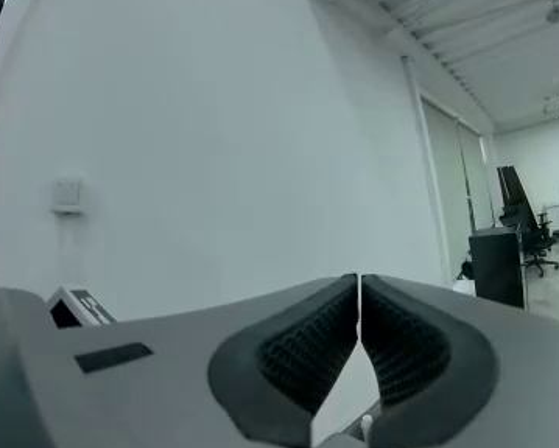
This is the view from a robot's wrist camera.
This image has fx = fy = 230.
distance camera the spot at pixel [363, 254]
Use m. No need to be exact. That's 1.09 m.
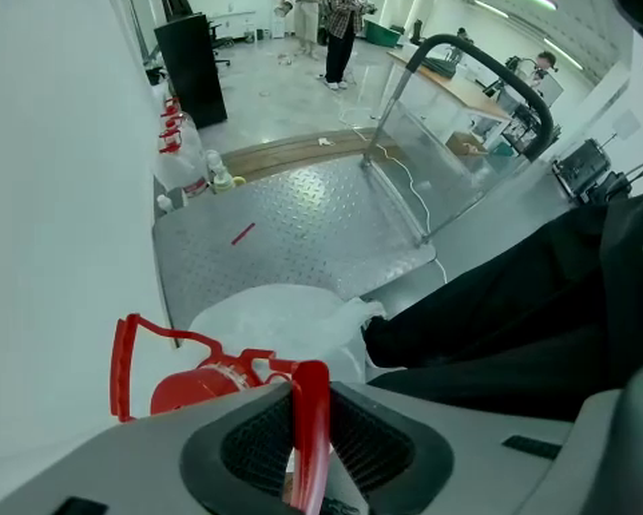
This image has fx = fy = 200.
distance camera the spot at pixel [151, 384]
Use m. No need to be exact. That's 0.36 m.
